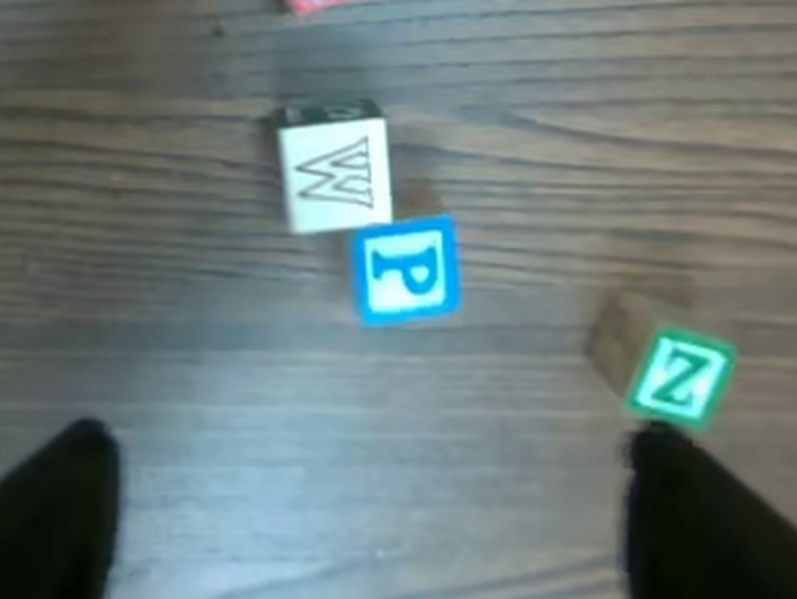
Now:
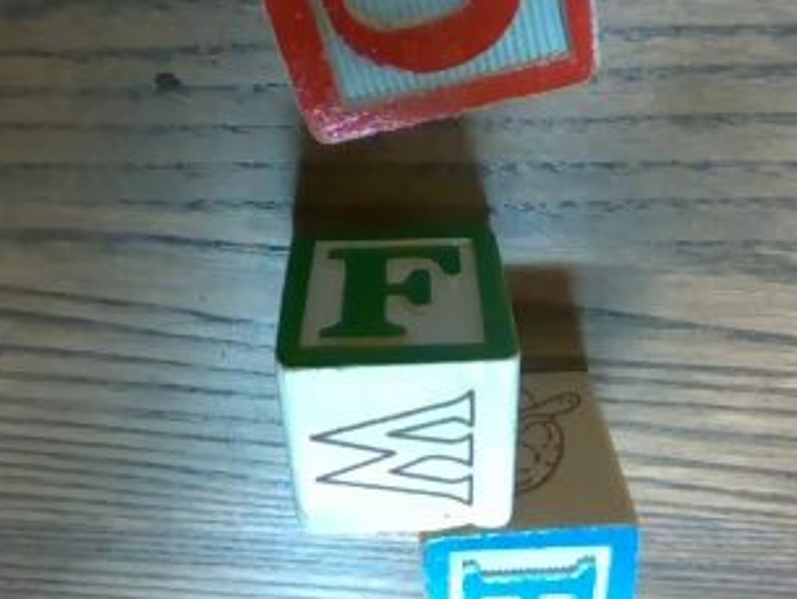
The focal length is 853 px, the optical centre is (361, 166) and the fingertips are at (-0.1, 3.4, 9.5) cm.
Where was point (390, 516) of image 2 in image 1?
[335, 220]
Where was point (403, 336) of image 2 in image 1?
[334, 119]
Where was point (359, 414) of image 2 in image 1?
[316, 152]
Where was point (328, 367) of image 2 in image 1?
[302, 127]
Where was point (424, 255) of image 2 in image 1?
[342, 104]
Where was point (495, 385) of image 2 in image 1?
[376, 133]
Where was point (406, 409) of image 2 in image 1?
[337, 148]
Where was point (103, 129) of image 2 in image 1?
[183, 57]
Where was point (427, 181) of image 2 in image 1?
[339, 78]
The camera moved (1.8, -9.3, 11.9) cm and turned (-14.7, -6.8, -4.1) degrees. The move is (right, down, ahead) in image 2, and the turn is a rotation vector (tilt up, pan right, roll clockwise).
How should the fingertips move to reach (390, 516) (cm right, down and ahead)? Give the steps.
In image 1: (335, 220)
Lens distortion: small
Corrected for the turn = (335, 220) rotated by (14.7, 6.8, 4.1) degrees = (441, 0)
Shift in y = 0 - 516 = -516 px
Pixels from centre = 0 - 166 = -166 px
Depth = (focal length · move down - pixels from centre · move ahead) / shift = (853 · (-9.3) - (-166) · 11.9) / (-516) = (-7932.9 - (-1975.4)) / (-516) = -5957.5 / (-516) = 11.5 cm
Right of the camera = (x - centre x) · depth / focal length = (390 - 361) · 11.5 / 853 = 0.4 cm
Down from the camera = (y - centre y) · depth / focal length = (516 - 166) · 11.5 / 853 = 4.7 cm
From the fingertips = (right, down, depth) - fingertips = (0.4, 4.7, 11.5) - (-0.1, 3.4, 9.5) = (0.5, 1.3, 2.0) cm
Between the fingers? no
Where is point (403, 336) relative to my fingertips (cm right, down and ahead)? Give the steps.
In image 1: (334, 119)
Lens distortion: small
Corrected for the turn = (334, 119) rotated by (14.7, 6.8, 4.1) degrees = (449, -108)
Shift in y = -108 - 336 = -444 px
Pixels from centre = -108 - 166 = -274 px
Depth = (focal length · move down - pixels from centre · move ahead) / shift = (853 · (-9.3) - (-274) · 11.9) / (-444) = (-7932.9 - (-3260.6)) / (-444) = -4672.3 / (-444) = 10.5 cm
Right of the camera = (x - centre x) · depth / focal length = (403 - 361) · 10.5 / 853 = 0.5 cm
Down from the camera = (y - centre y) · depth / focal length = (336 - 166) · 10.5 / 853 = 2.1 cm
From the fingertips = (right, down, depth) - fingertips = (0.5, 2.1, 10.5) - (-0.1, 3.4, 9.5) = (0.6, -1.3, 1.0) cm
Between the fingers? maybe
